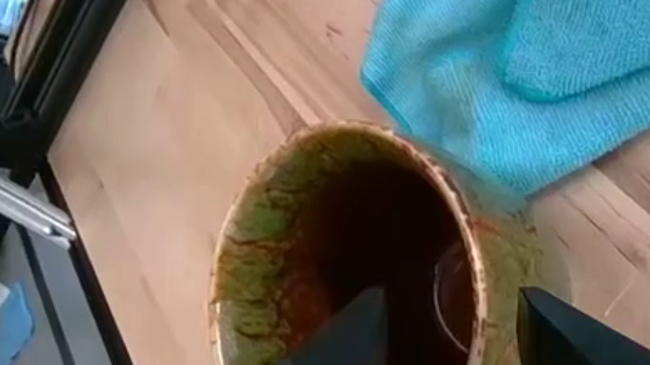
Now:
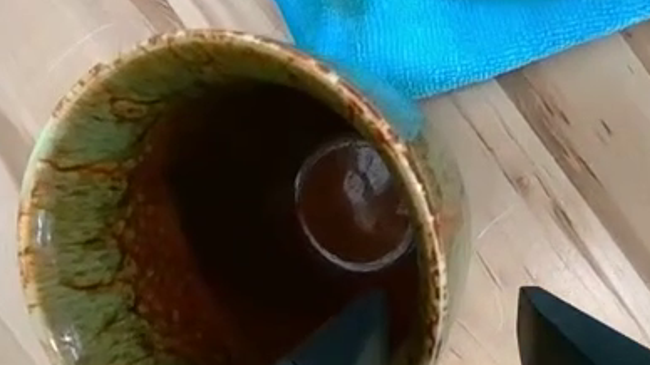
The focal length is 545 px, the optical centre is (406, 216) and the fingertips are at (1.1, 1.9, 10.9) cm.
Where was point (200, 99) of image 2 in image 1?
[327, 188]
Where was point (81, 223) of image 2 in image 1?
[250, 286]
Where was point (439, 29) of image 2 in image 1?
[534, 132]
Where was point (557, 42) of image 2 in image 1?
[638, 120]
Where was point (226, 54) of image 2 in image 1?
[332, 140]
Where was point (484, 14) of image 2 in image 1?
[571, 113]
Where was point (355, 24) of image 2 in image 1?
[463, 140]
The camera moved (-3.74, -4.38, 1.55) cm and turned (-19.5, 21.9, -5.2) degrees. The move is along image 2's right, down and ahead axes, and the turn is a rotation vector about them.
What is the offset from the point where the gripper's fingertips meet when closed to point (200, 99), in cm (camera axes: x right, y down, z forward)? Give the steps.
In image 1: (327, 188)
Lens distortion: small
With the camera's turn undone = (327, 188) rotated by (19.5, -21.9, 5.2) degrees = (82, -52)
Parallax in y = -52 - 99 = -151 px
Pixels from centre = -52 - 216 = -268 px
Depth = (focal length · move down - pixels from centre · move ahead) / parallax = (545 · (-4.38) - (-268) · 1.55) / (-151) = (-2387.1 - (-415.4)) / (-151) = -1971.7 / (-151) = 13.1 cm
Right of the camera = (x - centre x) · depth / focal length = (200 - 406) · 13.1 / 545 = -5.0 cm
Down from the camera = (y - centre y) · depth / focal length = (99 - 216) · 13.1 / 545 = -2.8 cm
Offset = (right, down, depth) - fingertips = (-5.0, -2.8, 13.1) - (1.1, 1.9, 10.9) = (-6.1, -4.7, 2.2) cm
Between the fingers? no
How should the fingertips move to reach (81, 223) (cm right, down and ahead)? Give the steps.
In image 1: (250, 286)
Lens distortion: small
With the camera's turn undone = (250, 286) rotated by (19.5, -21.9, 5.2) degrees = (-25, 61)
Parallax in y = 61 - 223 = -162 px
Pixels from centre = 61 - 216 = -155 px
Depth = (focal length · move down - pixels from centre · move ahead) / parallax = (545 · (-4.38) - (-155) · 1.55) / (-162) = (-2387.1 - (-240.25)) / (-162) = -2146.85 / (-162) = 13.3 cm
Right of the camera = (x - centre x) · depth / focal length = (81 - 406) · 13.3 / 545 = -7.9 cm
Down from the camera = (y - centre y) · depth / focal length = (223 - 216) · 13.3 / 545 = 0.2 cm
Offset = (right, down, depth) - fingertips = (-7.9, 0.2, 13.3) - (1.1, 1.9, 10.9) = (-9.0, -1.7, 2.4) cm
Between the fingers? no
